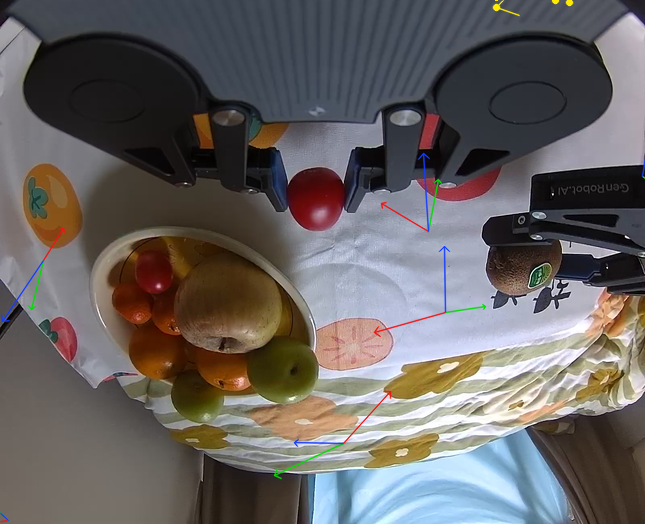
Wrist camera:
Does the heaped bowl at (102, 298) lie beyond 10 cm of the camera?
yes

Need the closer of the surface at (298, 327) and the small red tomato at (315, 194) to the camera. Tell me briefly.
Should be the small red tomato at (315, 194).

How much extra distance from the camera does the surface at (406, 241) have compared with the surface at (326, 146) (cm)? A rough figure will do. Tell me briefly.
By about 4 cm.

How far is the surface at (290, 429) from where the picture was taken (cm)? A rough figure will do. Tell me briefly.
Depth: 79 cm.

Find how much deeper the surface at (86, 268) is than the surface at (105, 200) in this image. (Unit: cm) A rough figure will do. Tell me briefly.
About 4 cm.

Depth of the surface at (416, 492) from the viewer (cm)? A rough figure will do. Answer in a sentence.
I'd say 112 cm.

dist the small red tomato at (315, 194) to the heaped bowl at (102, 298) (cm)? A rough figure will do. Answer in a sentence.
They're about 21 cm apart.

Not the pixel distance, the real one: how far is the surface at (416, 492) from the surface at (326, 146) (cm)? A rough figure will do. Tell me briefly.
approx 155 cm

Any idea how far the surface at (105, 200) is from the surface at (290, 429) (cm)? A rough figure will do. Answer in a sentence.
It's about 79 cm.

